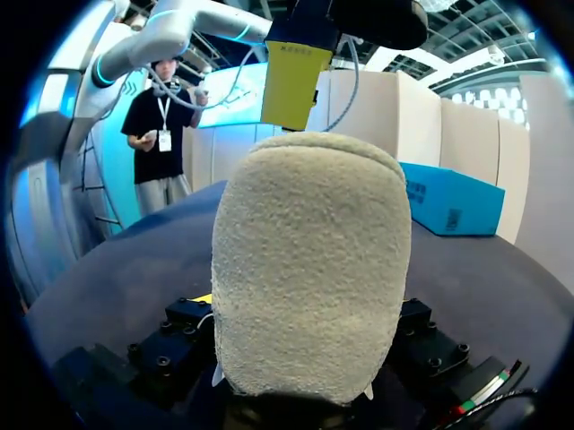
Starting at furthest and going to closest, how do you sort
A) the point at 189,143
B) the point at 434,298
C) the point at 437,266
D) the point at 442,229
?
the point at 189,143 → the point at 442,229 → the point at 437,266 → the point at 434,298

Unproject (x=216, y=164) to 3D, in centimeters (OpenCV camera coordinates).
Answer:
(-85.0, -57.7, 174.8)

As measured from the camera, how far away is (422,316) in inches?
2.56

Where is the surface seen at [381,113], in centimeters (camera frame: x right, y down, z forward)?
(74.7, -97.6, 140.2)

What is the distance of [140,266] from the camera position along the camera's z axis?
16.8 centimetres

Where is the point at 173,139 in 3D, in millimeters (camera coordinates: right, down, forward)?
(-757, -489, 874)

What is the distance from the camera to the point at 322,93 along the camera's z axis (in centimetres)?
160.3

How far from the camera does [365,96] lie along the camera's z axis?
143.0cm

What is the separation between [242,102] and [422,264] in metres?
1.81

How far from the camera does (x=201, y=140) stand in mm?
1685

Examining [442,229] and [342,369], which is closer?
[342,369]

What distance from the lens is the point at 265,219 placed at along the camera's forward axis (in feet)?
0.17

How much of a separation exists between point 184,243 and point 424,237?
423 millimetres

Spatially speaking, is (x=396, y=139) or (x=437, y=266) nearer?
(x=437, y=266)

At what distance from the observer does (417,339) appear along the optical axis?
52mm

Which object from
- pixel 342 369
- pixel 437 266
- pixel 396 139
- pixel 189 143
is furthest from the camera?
pixel 189 143

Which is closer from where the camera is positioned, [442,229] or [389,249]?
[389,249]

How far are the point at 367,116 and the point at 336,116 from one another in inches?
12.06

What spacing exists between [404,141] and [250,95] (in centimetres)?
144.5

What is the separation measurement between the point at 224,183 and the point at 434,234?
0.73 meters

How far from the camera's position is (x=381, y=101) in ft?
4.48

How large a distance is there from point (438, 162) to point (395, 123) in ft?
2.59

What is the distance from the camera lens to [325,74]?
151.9 centimetres
